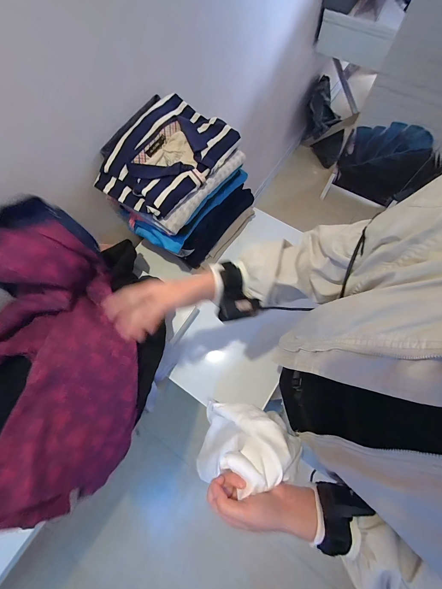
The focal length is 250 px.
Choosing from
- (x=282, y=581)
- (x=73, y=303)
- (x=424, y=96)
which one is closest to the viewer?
(x=73, y=303)

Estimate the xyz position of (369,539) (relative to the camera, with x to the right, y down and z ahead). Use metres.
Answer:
(0.180, 0.295, 0.306)

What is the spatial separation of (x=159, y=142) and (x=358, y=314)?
1.823 ft

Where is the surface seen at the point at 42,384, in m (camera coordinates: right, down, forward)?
(-0.330, 0.167, 0.468)

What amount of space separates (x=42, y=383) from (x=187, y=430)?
3.381 ft

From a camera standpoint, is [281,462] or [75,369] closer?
[281,462]

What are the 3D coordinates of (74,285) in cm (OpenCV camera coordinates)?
(-31.4, -2.0, 54.4)

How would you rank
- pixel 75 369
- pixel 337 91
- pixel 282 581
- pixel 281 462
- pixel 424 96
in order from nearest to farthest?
pixel 281 462 → pixel 75 369 → pixel 424 96 → pixel 282 581 → pixel 337 91

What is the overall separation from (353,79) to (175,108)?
6.913 feet

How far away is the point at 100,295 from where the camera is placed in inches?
22.82

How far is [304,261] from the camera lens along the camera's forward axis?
407mm

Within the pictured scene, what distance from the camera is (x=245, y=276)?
416 millimetres

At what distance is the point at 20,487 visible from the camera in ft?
1.336

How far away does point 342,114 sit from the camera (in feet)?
5.943

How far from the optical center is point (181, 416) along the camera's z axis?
4.418ft

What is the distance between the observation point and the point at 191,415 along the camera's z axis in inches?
53.58

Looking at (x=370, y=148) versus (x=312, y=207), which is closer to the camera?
(x=370, y=148)

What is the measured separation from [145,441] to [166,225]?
113.4 cm

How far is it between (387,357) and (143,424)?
4.292 ft

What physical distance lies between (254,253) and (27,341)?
1.690 feet

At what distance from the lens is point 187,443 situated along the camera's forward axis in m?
1.298

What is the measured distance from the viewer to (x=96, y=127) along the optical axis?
67.2 cm

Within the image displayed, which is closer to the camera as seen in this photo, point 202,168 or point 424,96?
point 202,168
